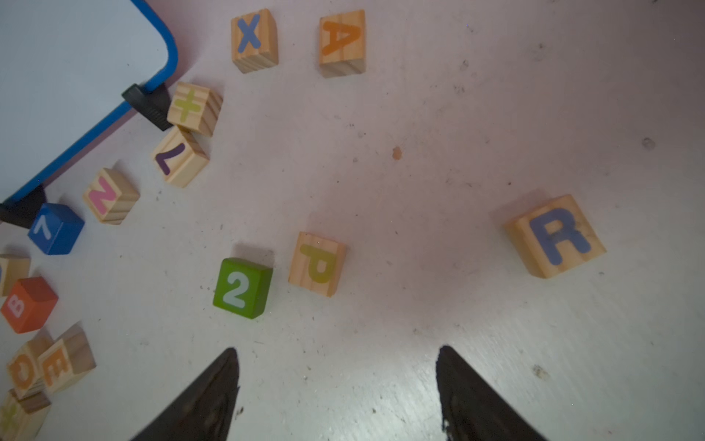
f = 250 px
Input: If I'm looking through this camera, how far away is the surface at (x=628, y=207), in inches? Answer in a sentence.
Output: The surface at (x=628, y=207) has a depth from the camera of 5.3 in.
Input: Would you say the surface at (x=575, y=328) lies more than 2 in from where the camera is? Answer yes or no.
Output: yes
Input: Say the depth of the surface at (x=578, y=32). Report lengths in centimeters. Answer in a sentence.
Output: The camera is separated from the surface at (x=578, y=32) by 14.6 cm.
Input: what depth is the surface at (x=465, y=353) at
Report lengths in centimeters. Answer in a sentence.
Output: In camera coordinates, the surface at (x=465, y=353) has a depth of 14.3 cm.
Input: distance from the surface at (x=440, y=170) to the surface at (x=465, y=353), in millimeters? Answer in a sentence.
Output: The surface at (x=440, y=170) and the surface at (x=465, y=353) are 103 mm apart.
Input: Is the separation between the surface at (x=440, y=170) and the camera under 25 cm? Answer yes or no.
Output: yes
